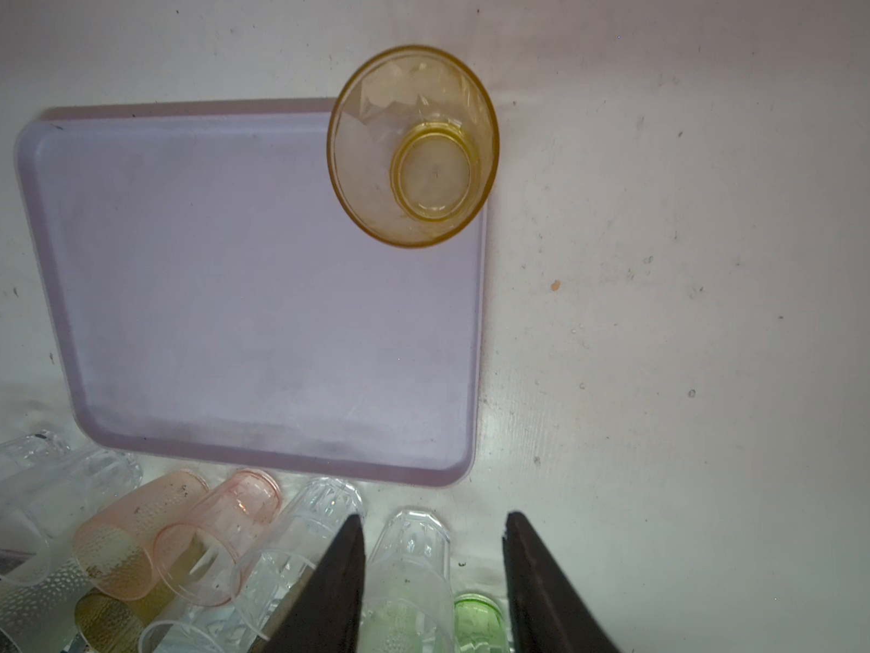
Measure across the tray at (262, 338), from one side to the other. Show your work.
Real span: about 27.7 cm
Edge pixels: (236, 464), (254, 115)
Apparent span = sqrt((254 - 236)^2 + (464 - 115)^2) = 349 px
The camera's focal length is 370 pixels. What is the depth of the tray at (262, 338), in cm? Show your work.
Depth = focal length * real span / apparent span = 370 * 27.7 / 349 = 29.4 cm
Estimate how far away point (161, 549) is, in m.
0.291
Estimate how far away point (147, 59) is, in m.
0.273
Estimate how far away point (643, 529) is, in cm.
30.2
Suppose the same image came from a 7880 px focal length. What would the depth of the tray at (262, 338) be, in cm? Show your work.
Depth = focal length * real span / apparent span = 7880 * 27.7 / 349 = 625.4 cm
